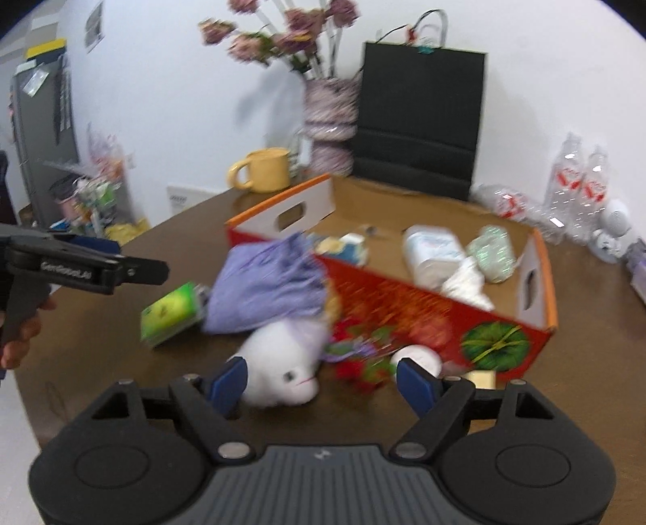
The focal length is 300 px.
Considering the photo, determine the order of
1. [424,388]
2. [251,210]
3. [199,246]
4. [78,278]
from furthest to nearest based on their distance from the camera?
1. [199,246]
2. [251,210]
3. [78,278]
4. [424,388]

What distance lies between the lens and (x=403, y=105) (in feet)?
1.603

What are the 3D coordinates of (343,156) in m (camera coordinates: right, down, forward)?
(0.046, -0.312, 0.650)

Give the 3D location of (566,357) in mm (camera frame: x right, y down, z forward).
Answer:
(266, 73, 245)

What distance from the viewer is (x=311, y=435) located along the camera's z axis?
200mm

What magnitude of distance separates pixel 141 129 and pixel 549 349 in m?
1.668

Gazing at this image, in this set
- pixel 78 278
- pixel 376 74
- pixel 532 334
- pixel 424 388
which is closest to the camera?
pixel 424 388

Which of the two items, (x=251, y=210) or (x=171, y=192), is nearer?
(x=251, y=210)

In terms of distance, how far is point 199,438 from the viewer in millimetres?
59

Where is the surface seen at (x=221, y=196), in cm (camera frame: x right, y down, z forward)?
(-21.9, -20.2, 59.4)

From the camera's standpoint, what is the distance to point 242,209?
53.3 cm

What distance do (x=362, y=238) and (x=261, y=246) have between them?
172 mm

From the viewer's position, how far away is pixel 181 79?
2.765 ft

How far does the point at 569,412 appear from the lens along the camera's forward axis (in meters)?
0.193

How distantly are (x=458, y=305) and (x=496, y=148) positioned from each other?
0.529 meters

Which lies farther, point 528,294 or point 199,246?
point 199,246

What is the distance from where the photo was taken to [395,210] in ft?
1.440

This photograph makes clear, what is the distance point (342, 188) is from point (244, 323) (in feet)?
1.029

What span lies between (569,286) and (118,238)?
1.990 m

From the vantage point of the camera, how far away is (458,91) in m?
0.418

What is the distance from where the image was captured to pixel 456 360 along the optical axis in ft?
0.794

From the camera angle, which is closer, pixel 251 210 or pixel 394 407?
pixel 394 407

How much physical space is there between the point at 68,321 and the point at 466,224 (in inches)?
22.12
